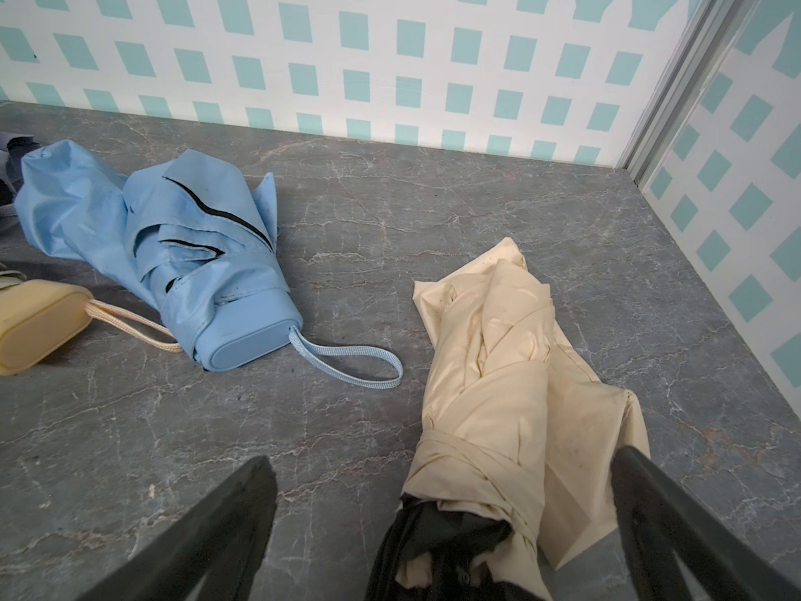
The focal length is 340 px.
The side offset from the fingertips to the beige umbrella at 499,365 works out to 29 mm to the right.
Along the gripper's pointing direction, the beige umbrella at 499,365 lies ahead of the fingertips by 65 mm.
